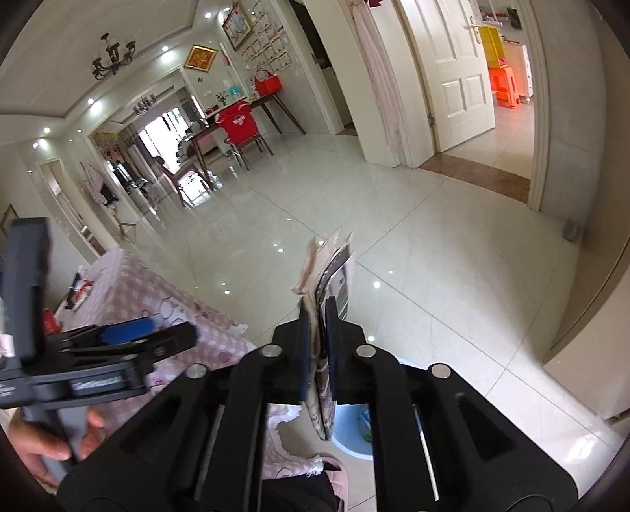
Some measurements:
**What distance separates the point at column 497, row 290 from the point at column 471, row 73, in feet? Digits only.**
5.3

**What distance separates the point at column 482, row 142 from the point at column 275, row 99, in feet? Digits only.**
8.0

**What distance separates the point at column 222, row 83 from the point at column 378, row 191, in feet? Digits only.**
12.9

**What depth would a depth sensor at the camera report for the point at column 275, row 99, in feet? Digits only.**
8.8

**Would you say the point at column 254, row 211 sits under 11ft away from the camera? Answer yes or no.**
Yes

